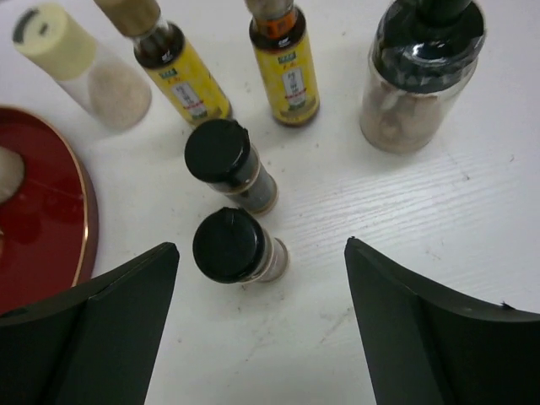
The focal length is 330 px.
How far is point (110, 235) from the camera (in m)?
0.31
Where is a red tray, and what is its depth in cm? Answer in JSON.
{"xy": [49, 219], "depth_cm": 32.7}
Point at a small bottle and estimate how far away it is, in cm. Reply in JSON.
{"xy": [278, 31], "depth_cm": 19.6}
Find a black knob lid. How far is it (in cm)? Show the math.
Location: (218, 147)
Endpoints: (185, 151), (250, 151)
Span in the image = 250 - 185 = 65 px
Actual span ≈ 3.9 cm
Distance = focal length × actual span / span in the image = 330 × 3.9 / 65 = 19.8 cm
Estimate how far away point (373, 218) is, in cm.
27.0
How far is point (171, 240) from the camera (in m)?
0.30
